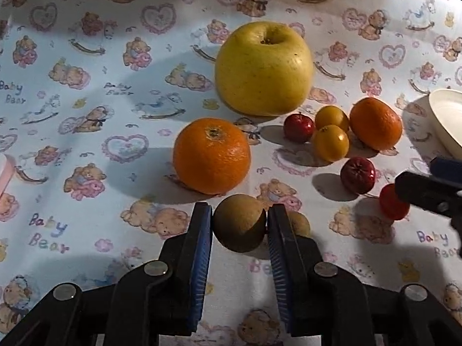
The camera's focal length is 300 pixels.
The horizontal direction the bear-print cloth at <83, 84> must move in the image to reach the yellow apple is right.
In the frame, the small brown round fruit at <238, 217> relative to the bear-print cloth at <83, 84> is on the right.
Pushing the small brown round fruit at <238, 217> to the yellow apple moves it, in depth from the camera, farther
